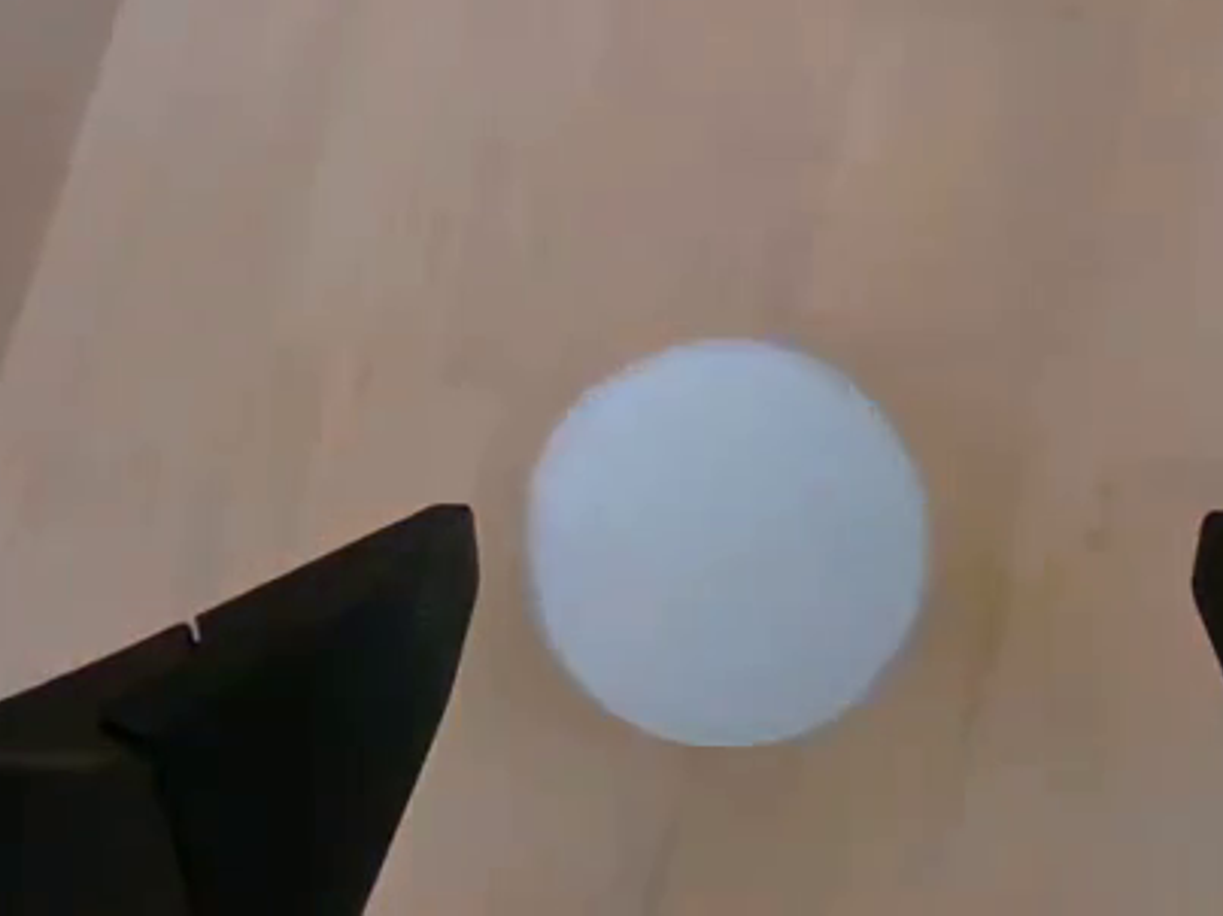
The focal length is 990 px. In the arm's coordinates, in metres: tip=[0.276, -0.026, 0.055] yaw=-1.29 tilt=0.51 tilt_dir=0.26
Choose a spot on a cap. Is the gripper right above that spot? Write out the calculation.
Cap: at (729, 544)
Spot straight below the gripper: (803, 550)
Error right in the picture: about -0.009 m
Error up in the picture: about 0.001 m
Picture right, in the arm's axes = (cos(yaw), sin(yaw)) = (cos(-1.29), sin(-1.29)) = (0.277, -0.961)
Picture up, in the arm's axes = (-sin(yaw), cos(yaw)) = (0.961, 0.277)
Move = error right * picture right + error up * picture up = -0.009 * (0.277, -0.961) + 0.001 * (0.961, 0.277) = (-0.002, 0.009) m
New position = tip + move = (0.276, -0.026) + (-0.002, 0.009) = (0.274, -0.017) m
Length of the move = sqrt((-0.002)^2 + 0.009^2) = 0.009 m
Lined up (within 0.02 m)? 0.009 < 0.02, so yes
